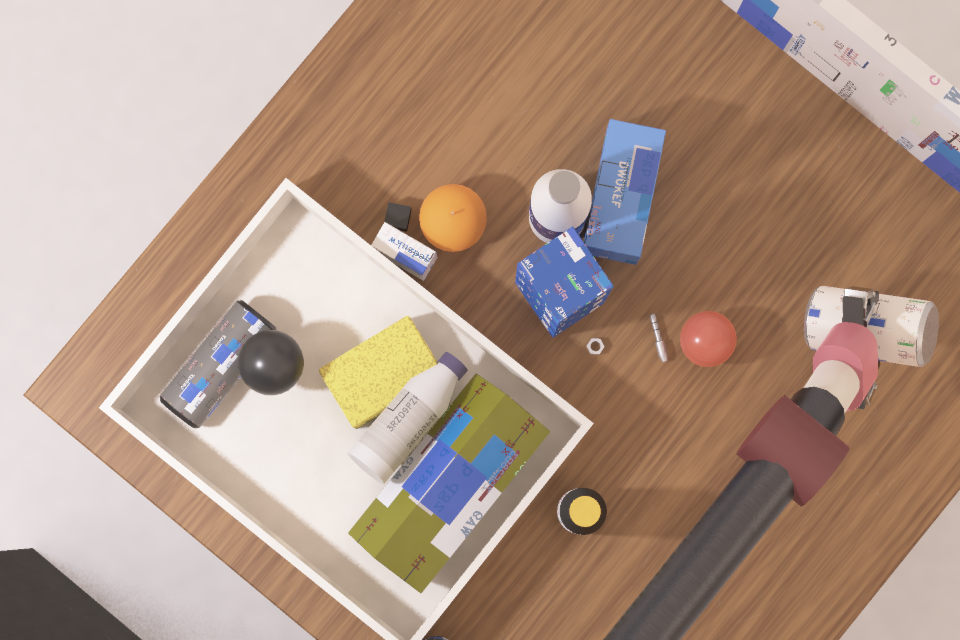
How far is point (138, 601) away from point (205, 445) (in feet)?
3.025

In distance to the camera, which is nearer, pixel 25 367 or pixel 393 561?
pixel 393 561

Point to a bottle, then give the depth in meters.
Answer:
(559, 204), 2.253 meters

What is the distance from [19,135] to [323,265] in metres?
1.048

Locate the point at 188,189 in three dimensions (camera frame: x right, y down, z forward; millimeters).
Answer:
(-416, -186, 3346)

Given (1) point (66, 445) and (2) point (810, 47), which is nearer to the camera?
(2) point (810, 47)

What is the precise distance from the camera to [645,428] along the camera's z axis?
244.2cm

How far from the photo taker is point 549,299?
7.396 ft

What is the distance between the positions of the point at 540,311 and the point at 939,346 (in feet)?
1.399

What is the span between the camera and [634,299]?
8.046ft

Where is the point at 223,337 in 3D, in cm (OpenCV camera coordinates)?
(-26.2, 1.8, 239.6)

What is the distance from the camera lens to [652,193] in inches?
93.97

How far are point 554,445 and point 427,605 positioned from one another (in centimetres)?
21.1

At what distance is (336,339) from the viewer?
8.028ft

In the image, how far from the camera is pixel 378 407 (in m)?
2.402

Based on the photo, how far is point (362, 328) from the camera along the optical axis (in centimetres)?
244.8

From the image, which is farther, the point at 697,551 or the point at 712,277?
the point at 712,277

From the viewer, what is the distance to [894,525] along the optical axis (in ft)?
7.982
